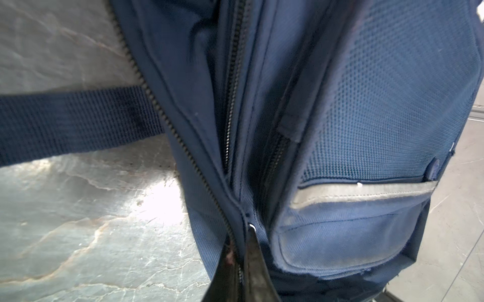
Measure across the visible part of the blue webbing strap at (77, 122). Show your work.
Actual size ≈ 2.4 cm
Opposite edges: (72, 92), (82, 151)
Size in pixels = √((82 − 72)² + (151 − 92)²) = 60 px
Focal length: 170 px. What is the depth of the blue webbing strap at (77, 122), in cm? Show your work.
Distance from the camera = focal length × actual size / size in pixels = 170 × 2.4 / 60 = 6.8 cm
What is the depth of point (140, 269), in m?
0.11
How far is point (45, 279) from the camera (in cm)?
8.6
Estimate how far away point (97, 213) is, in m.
0.09
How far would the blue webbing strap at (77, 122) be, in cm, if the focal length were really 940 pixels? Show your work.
Distance from the camera = focal length × actual size / size in pixels = 940 × 2.4 / 60 = 37.6 cm
